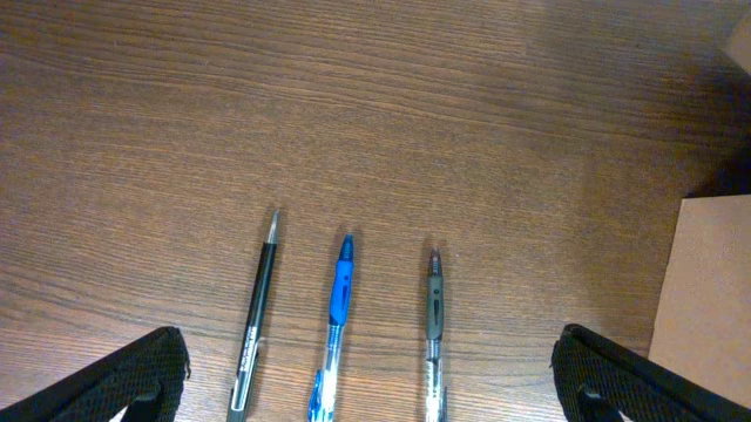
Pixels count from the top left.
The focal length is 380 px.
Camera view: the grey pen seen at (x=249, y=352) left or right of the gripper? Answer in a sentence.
To grasp the grey pen seen at (x=249, y=352), the jaws have to slide left.
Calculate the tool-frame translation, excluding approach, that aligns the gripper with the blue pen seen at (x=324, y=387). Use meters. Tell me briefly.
Move the gripper 0.033 meters left and 0.135 meters down.
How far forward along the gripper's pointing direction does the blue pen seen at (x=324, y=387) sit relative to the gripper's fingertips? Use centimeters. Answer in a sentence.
Ignoring sideways offset, the blue pen seen at (x=324, y=387) is ahead of the fingertips along the approach axis by 9.8 centimeters.
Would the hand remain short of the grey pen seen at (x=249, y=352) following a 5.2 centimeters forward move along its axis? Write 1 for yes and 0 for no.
1
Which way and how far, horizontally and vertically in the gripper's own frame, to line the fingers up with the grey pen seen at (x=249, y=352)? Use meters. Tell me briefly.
Move the gripper 0.081 meters left and 0.114 meters down.
